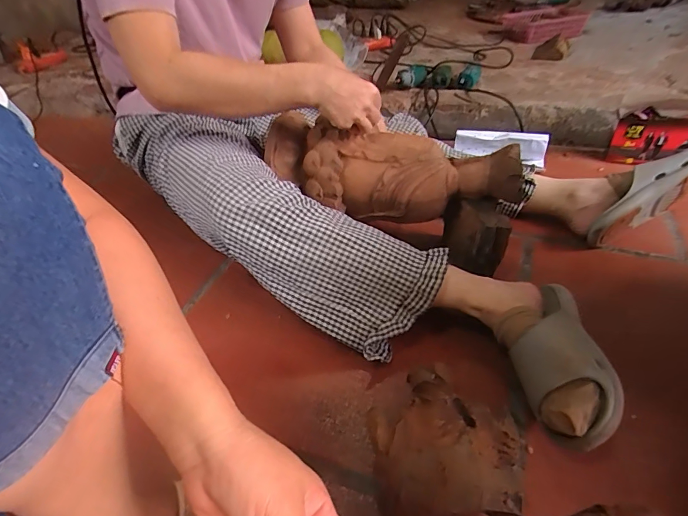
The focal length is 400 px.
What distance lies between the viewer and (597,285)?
621 mm

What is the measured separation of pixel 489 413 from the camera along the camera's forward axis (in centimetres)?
41.6

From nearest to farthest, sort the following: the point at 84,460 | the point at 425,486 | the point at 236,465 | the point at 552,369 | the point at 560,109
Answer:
the point at 236,465
the point at 84,460
the point at 425,486
the point at 552,369
the point at 560,109

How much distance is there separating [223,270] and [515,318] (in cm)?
49.6

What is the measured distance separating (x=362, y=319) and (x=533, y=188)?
436mm

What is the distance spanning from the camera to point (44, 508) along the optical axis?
0.819 ft

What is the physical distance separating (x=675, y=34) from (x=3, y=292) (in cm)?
215.1

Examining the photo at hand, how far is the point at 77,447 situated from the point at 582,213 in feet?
2.543

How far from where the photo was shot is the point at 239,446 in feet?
0.784

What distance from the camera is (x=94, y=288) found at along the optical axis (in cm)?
22.2

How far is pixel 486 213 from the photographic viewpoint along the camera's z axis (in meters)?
0.619

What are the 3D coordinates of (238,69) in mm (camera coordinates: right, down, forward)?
(-139, -249, 532)

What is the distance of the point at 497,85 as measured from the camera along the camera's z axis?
136.1 cm

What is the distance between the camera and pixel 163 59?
0.531 m

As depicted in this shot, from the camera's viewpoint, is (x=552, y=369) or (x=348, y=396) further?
(x=348, y=396)

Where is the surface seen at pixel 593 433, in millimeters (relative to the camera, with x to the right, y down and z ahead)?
(239, 168, 387)

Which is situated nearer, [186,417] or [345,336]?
[186,417]

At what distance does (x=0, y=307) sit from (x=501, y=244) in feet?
1.896

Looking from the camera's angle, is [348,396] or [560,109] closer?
[348,396]

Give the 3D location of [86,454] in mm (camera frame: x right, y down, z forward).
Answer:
(-168, 128, 263)

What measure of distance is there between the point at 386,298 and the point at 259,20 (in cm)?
53.5

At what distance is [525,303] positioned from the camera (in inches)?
20.36

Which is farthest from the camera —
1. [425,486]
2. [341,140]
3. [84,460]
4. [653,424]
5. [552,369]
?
[341,140]
